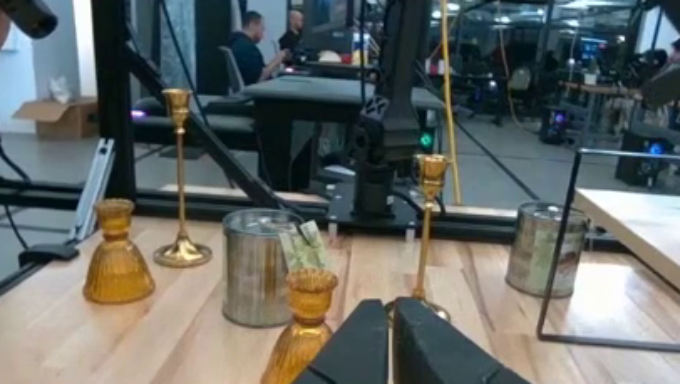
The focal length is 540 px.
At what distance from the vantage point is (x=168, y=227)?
0.741 m

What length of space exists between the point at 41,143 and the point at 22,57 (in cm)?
88.9

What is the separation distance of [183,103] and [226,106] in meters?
0.798

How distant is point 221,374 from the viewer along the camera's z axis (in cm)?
41.8

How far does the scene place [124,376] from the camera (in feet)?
1.336

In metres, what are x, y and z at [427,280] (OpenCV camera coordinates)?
(0.101, 0.102, 0.619)

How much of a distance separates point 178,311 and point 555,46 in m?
5.295

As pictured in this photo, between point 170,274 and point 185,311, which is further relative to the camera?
point 170,274

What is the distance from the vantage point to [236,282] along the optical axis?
1.609ft

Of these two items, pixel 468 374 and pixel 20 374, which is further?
pixel 20 374

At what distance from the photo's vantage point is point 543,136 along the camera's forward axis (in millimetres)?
5368

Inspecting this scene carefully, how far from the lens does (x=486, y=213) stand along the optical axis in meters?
0.870

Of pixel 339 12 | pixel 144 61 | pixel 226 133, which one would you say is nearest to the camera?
pixel 144 61

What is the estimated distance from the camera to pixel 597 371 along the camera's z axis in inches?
17.88

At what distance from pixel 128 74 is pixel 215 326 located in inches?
16.06

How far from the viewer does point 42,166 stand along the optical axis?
387.1 cm

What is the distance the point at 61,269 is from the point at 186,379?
0.268m

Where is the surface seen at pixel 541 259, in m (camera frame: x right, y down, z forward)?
(0.218, 0.073, 0.583)

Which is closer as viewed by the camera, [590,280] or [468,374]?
[468,374]

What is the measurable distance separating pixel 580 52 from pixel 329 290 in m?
5.358

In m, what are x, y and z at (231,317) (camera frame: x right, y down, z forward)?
(-0.101, 0.118, 0.502)

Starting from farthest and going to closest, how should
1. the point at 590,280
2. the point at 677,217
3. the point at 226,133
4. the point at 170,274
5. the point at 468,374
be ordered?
the point at 226,133, the point at 590,280, the point at 170,274, the point at 677,217, the point at 468,374

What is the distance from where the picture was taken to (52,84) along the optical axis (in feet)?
17.345
